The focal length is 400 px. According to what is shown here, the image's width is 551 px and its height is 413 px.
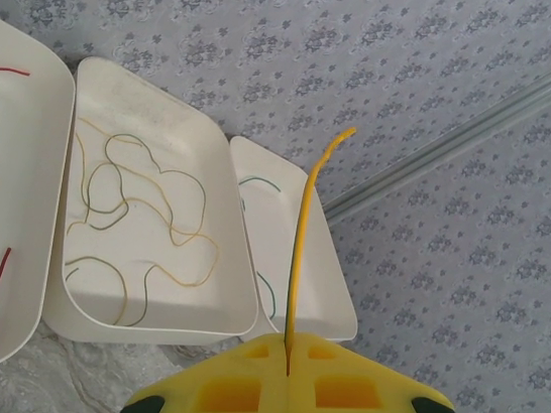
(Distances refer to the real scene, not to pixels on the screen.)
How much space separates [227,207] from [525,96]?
2.061 ft

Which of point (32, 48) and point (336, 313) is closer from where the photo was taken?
point (32, 48)

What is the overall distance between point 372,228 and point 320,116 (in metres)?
0.34

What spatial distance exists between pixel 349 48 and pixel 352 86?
0.08 m

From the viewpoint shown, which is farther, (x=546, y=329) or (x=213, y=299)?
(x=546, y=329)

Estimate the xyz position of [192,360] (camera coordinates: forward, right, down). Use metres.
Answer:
(0.496, -0.104, 0.193)

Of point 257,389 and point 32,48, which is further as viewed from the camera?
point 32,48

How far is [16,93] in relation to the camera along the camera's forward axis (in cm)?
47.3

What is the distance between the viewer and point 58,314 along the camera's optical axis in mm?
358

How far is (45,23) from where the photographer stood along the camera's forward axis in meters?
0.47

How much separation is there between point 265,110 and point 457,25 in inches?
12.90

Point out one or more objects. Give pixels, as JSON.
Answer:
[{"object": "yellow cable", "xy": [302, 228]}]

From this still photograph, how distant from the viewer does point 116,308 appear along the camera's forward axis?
448mm

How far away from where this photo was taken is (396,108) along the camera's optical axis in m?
0.74

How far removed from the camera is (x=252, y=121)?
691 millimetres

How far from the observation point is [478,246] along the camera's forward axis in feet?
2.55

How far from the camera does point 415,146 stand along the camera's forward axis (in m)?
0.86

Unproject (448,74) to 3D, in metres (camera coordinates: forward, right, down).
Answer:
(0.690, 0.305, -0.234)
